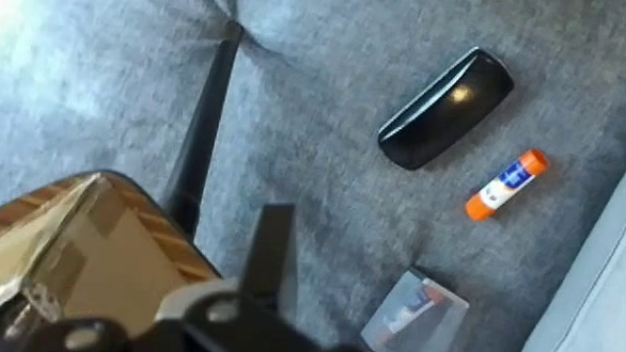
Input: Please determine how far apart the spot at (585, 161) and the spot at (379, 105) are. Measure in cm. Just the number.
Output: 24
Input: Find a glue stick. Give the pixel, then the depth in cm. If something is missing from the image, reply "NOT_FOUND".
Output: (505, 185), 84 cm
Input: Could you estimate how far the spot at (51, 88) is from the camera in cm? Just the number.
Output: 84
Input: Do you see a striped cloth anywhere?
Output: no
